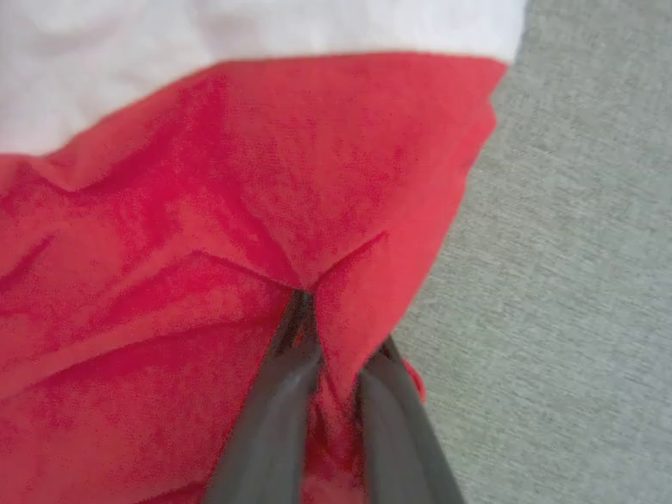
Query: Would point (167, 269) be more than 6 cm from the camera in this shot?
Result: Yes
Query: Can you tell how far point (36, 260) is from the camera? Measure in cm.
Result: 12.2 cm
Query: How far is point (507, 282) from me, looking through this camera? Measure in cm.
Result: 13.3 cm
